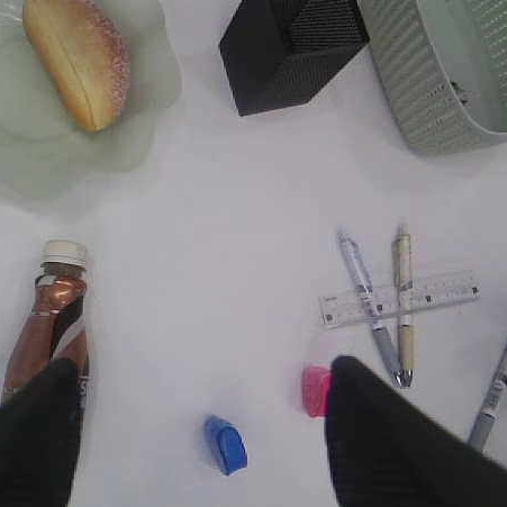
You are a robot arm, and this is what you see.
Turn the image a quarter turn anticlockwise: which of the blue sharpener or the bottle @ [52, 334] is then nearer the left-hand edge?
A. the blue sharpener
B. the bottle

B. the bottle

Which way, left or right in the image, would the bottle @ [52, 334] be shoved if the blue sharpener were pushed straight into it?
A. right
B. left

B. left

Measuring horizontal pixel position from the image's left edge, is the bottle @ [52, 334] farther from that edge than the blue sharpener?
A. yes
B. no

B. no

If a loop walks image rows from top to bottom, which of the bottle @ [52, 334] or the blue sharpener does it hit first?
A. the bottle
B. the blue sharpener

A. the bottle

